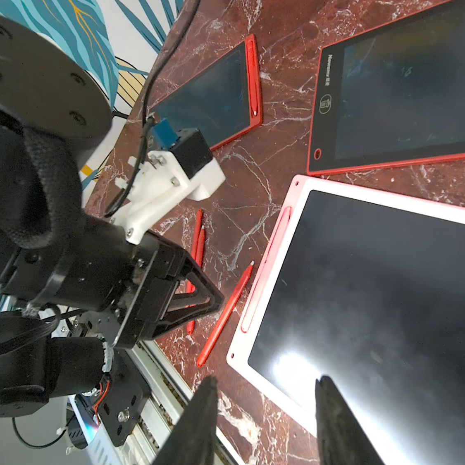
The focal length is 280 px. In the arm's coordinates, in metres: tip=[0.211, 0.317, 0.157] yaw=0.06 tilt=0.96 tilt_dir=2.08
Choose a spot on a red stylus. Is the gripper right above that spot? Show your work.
Red stylus: at (247, 273)
Where the gripper would land: (364, 367)
Offset right in the image ≈ -0.108 m
Offset up in the image ≈ 0.079 m
Image right, in the arm's axes = (cos(yaw), sin(yaw)) = (cos(0.06), sin(0.06)) = (0.998, 0.060)
Image up, in the arm's axes = (-sin(yaw), cos(yaw)) = (-0.060, 0.998)
Move = offset right * image right + offset up * image up = -0.108 * (0.998, 0.060) + 0.079 * (-0.060, 0.998) = (-0.113, 0.072) m
Target = tip + move = (0.211, 0.317) + (-0.113, 0.072) = (0.098, 0.389) m
Length of the move = sqrt((-0.113)^2 + 0.072^2) = 0.134 m
Lined up (within 0.02 m)? 0.134 >= 0.02, so no
